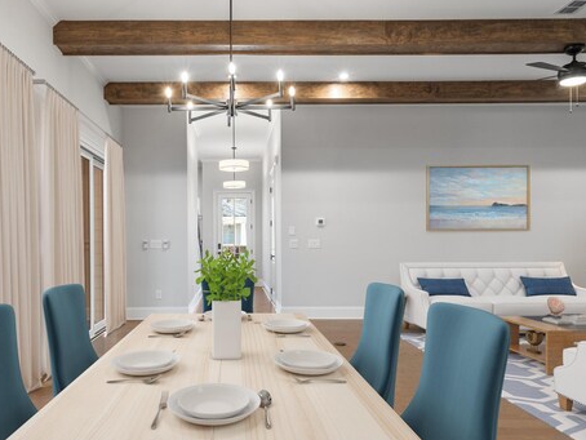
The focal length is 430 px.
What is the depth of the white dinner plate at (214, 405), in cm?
100.9
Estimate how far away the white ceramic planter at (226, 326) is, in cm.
152.6
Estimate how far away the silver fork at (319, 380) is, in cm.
129.8
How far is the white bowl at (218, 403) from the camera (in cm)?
110.4
